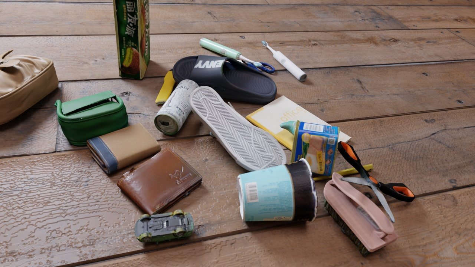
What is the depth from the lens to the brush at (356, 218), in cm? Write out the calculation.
Opposite edges: (332, 174), (389, 243)
Real span across the view ≈ 15.7 cm
Span in pixels = √((389 - 332)² + (243 - 174)²) = 89 px
Focal length ≈ 340 px
Distance = focal length · real span / span in pixels = 340 · 15.7 / 89 = 60.0 cm
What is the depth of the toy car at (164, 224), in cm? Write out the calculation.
Opposite edges: (134, 230), (193, 222)
Real span across the view ≈ 9.4 cm
Span in pixels = √((193 - 134)² + (230 - 222)²) = 60 px
Distance = focal length · real span / span in pixels = 340 · 9.4 / 60 = 53.3 cm
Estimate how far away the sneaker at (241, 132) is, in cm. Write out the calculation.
Opposite edges: (193, 90), (285, 164)
Real span across the view ≈ 24.5 cm
Span in pixels = √((285 - 193)² + (164 - 90)²) = 118 px
Distance = focal length · real span / span in pixels = 340 · 24.5 / 118 = 70.6 cm
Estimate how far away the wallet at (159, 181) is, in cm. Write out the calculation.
Opposite edges: (132, 201), (187, 162)
Real span across the view ≈ 12.1 cm
Span in pixels = √((187 - 132)² + (201 - 162)²) = 67 px
Distance = focal length · real span / span in pixels = 340 · 12.1 / 67 = 61.4 cm
